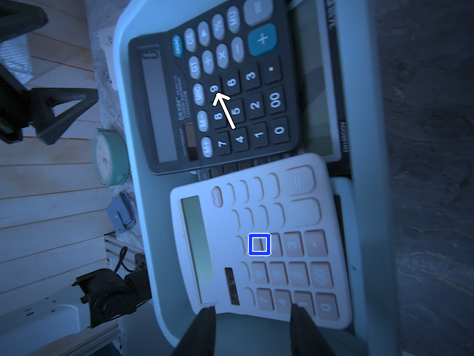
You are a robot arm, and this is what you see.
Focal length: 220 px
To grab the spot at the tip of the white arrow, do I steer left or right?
Left
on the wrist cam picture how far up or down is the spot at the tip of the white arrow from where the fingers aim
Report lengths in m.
0.074 m up
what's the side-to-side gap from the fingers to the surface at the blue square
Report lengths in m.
0.002 m right
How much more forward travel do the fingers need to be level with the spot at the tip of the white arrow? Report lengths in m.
Approximately 0.137 m
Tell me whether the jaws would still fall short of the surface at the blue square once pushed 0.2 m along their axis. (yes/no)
No
